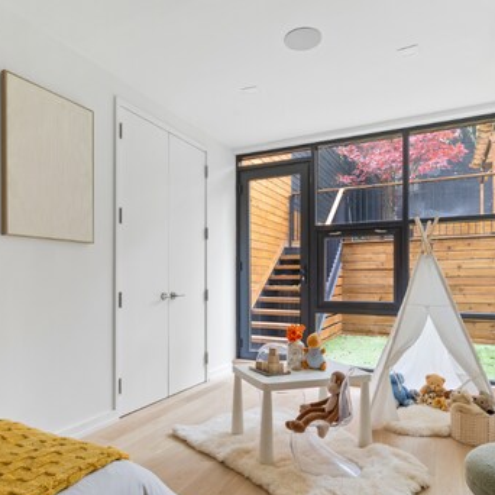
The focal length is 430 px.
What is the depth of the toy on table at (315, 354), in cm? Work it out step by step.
Edges: (314, 332), (314, 370)
Real span ≈ 23.0 cm
Apparent span = 370 - 332 = 38 px
Distance from the camera = focal length × real span / apparent span = 430 × 23.0 / 38 = 260.3 cm
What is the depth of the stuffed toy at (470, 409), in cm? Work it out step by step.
Edges: (448, 410), (487, 415)
Real span ≈ 24.4 cm
Apparent span = √((487 - 448)² + (415 - 410)²) = 39 px
Distance from the camera = focal length × real span / apparent span = 430 × 24.4 / 39 = 269.0 cm
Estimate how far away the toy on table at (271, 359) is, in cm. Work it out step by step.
Edges: (254, 361), (287, 361)
Real span ≈ 19.6 cm
Apparent span = 287 - 254 = 33 px
Distance from the camera = focal length × real span / apparent span = 430 × 19.6 / 33 = 255.4 cm
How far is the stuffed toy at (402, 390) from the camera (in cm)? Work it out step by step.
Edges: (394, 372), (407, 406)
Real span ≈ 28.2 cm
Apparent span = √((407 - 394)² + (406 - 372)²) = 36 px
Distance from the camera = focal length × real span / apparent span = 430 × 28.2 / 36 = 336.8 cm
